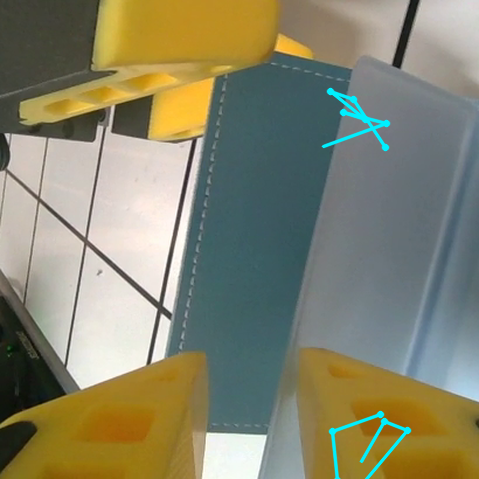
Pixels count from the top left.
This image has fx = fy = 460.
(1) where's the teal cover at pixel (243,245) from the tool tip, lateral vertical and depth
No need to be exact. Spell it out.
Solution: left zero centimetres; up one centimetre; forward three centimetres
